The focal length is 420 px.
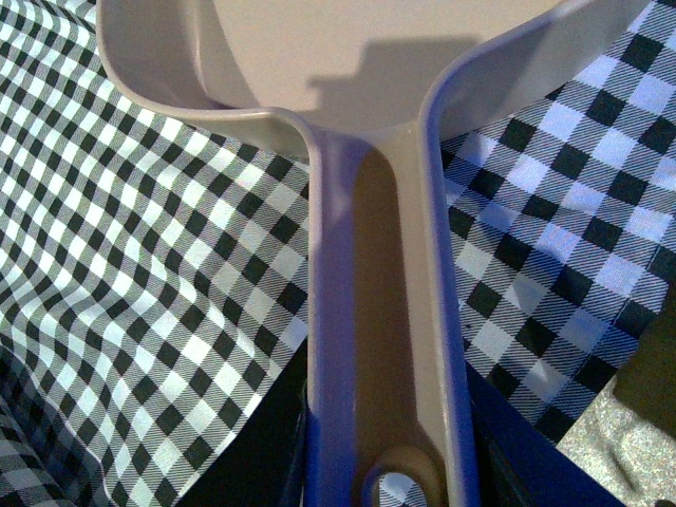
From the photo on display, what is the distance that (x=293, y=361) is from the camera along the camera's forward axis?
91mm

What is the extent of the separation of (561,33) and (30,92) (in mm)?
310

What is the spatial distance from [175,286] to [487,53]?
0.16 meters

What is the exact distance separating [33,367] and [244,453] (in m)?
0.23

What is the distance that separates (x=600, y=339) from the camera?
0.13 meters

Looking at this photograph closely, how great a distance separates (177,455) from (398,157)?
15.8cm

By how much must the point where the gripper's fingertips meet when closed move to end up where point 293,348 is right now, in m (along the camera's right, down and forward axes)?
(-0.026, 0.013, 0.063)

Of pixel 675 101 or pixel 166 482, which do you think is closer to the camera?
pixel 675 101

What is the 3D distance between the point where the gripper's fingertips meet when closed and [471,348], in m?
0.06

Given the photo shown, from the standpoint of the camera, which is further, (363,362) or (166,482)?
(166,482)

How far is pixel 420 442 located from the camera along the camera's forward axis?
0.264 ft

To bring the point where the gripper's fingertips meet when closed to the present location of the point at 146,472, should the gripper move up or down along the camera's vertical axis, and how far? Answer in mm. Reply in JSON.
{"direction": "down", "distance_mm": 72}

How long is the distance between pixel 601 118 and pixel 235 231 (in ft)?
0.48

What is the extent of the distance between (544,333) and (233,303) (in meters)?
0.12

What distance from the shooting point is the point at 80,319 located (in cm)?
21.1

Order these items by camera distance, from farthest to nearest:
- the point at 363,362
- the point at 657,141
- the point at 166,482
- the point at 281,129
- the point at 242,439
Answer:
the point at 166,482
the point at 657,141
the point at 281,129
the point at 363,362
the point at 242,439

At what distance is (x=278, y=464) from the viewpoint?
6.5cm

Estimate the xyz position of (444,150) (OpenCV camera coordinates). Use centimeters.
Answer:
(4.2, -4.3, 16.5)

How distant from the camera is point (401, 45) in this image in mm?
174

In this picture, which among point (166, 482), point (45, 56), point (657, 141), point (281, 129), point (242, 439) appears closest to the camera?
point (242, 439)

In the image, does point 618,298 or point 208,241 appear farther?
point 208,241

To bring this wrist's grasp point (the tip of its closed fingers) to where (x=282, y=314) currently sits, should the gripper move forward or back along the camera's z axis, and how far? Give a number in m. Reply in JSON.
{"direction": "forward", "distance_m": 0.066}

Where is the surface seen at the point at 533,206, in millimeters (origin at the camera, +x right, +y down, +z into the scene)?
(69, -19, 148)

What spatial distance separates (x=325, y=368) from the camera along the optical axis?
0.08 m

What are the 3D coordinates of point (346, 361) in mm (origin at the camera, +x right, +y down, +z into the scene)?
(2, 21, 87)

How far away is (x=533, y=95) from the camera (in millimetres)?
145

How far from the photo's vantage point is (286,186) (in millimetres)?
183
